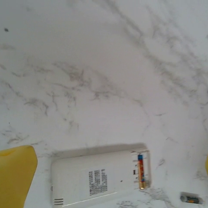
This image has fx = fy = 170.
> Would the hand remain short of the loose battery near x=191, y=199 following a 5.9cm forward move along its axis?
Yes.
> By how much should the gripper move forward to bring its tips level with the remote control near x=98, y=175, in cm?
5.6cm.
> Am I to the right of the remote control near x=98, y=175, meaning I should slide left?
Yes.
> If the end effector should aim straight at the loose battery near x=191, y=199, what in-plane move is needed, in cm?
10.9cm right; 18.7cm down.
